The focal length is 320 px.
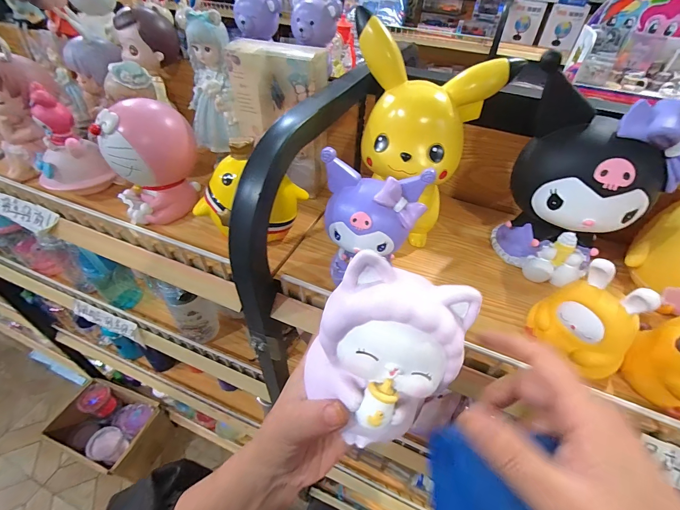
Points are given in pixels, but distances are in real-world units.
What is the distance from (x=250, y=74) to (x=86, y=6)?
0.40m

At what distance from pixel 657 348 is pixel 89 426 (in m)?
1.61

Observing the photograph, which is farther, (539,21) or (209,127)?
(539,21)

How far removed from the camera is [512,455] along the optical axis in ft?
0.54

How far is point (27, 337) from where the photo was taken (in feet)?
4.57

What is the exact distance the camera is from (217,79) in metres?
0.45

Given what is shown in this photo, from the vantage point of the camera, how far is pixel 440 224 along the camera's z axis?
47.5 cm

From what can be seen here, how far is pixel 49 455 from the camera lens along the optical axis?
1.24 m

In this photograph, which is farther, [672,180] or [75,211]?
[75,211]

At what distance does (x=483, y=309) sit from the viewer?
0.37 m

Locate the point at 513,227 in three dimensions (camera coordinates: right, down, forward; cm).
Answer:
(23.6, -3.8, 42.3)

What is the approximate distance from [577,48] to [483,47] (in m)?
0.35

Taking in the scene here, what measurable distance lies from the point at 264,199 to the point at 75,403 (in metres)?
1.33

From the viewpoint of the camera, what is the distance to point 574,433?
0.557 feet

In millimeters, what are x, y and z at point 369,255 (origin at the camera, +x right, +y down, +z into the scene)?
(19, 0, 198)

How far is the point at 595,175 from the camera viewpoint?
300mm

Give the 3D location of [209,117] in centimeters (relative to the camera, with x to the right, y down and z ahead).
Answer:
(-19.4, -20.7, 48.0)

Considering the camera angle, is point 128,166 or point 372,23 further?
point 128,166

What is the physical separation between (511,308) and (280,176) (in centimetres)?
30.1

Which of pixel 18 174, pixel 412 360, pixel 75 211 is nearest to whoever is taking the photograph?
pixel 412 360

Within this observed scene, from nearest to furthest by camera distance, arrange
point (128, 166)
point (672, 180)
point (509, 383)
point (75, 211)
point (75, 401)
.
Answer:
point (509, 383) < point (672, 180) < point (128, 166) < point (75, 211) < point (75, 401)

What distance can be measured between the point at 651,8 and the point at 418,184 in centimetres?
147.6

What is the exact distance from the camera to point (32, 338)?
1382mm
